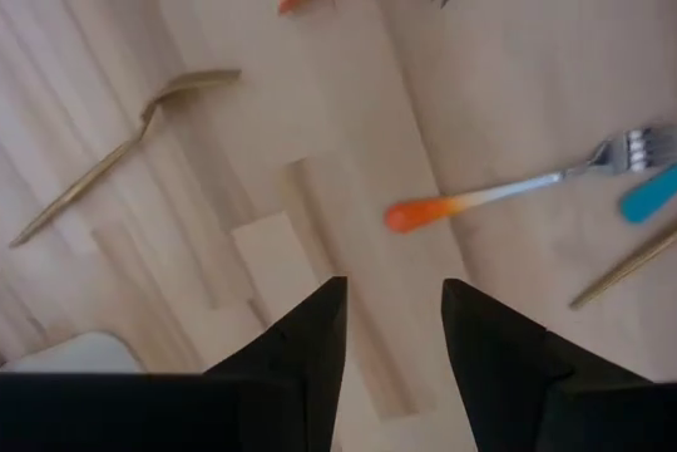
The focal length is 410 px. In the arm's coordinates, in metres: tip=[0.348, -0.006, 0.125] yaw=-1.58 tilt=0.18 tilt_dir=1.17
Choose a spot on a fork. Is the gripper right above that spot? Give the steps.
Fork: at (645, 148)
Where the gripper would land: (420, 198)
Gap right in the picture ~ 0.119 m
Gap up in the picture ~ 0.030 m
Picture right, in the arm's axes = (cos(yaw), sin(yaw)) = (cos(-1.58), sin(-1.58)) = (-0.009, -1.000)
Picture up, in the arm's axes = (-sin(yaw), cos(yaw)) = (1.000, -0.009)
Move = gap right * picture right + gap up * picture up = 0.119 * (-0.009, -1.000) + 0.030 * (1.000, -0.009) = (0.029, -0.119) m
New position = tip + move = (0.348, -0.006) + (0.029, -0.119) = (0.377, -0.125) m
Distance to move = sqrt(0.029**2 + (-0.119)**2) = 0.122 m
Lined up (within 0.02 m)? 0.122 >= 0.02, so no
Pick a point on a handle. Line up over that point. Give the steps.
Handle: at (410, 214)
Where the gripper would land: (420, 198)
Gap right in the picture ~ -0.006 m
Gap up in the picture ~ -0.009 m
Picture right, in the arm's axes = (cos(yaw), sin(yaw)) = (cos(-1.58), sin(-1.58)) = (-0.009, -1.000)
Picture up, in the arm's axes = (-sin(yaw), cos(yaw)) = (1.000, -0.009)
Move = gap right * picture right + gap up * picture up = -0.006 * (-0.009, -1.000) + (-0.009) * (1.000, -0.009) = (-0.009, 0.006) m
New position = tip + move = (0.348, -0.006) + (-0.009, 0.006) = (0.339, 0.000) m
Distance to move = sqrt((-0.009)**2 + 0.006**2) = 0.011 m
Lined up before moving (within 0.02 m)? 0.011 < 0.02, so yes
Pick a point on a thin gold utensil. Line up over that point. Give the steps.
Thin gold utensil: at (204, 79)
Where the gripper would land: (420, 198)
Gap right in the picture ~ -0.123 m
Gap up in the picture ~ 0.067 m
Picture right, in the arm's axes = (cos(yaw), sin(yaw)) = (cos(-1.58), sin(-1.58)) = (-0.009, -1.000)
Picture up, in the arm's axes = (-sin(yaw), cos(yaw)) = (1.000, -0.009)
Move = gap right * picture right + gap up * picture up = -0.123 * (-0.009, -1.000) + 0.067 * (1.000, -0.009) = (0.068, 0.122) m
New position = tip + move = (0.348, -0.006) + (0.068, 0.122) = (0.416, 0.116) m
Distance to move = sqrt(0.068**2 + 0.122**2) = 0.140 m
Lined up before moving (within 0.02 m)? 0.140 >= 0.02, so no
